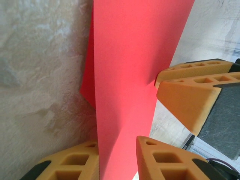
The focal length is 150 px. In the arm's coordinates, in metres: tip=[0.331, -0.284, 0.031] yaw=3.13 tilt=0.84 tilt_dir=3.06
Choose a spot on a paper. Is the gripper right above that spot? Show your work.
Paper: pixel (131, 56)
Going straight down, the gripper lands at: (113, 138)
Offset right in the picture ≈ 0.021 m
Offset up in the picture ≈ 0.049 m
Picture right, in the arm's axes = (cos(yaw), sin(yaw)) = (cos(3.13), sin(3.13)) = (-1.000, 0.012)
Picture up, in the arm's axes = (-sin(yaw), cos(yaw)) = (-0.012, -1.000)
Move = offset right × picture right + offset up × picture up = 0.021 × (-1.000, 0.012) + 0.049 × (-0.012, -1.000) = (-0.022, -0.049) m
Target = tip + move = (0.331, -0.284) + (-0.022, -0.049) = (0.309, -0.333) m
Length of the move = √((-0.022)² + (-0.049)²) = 0.054 m
Lined up (within 0.02 m)? 0.054 ≥ 0.02, so no
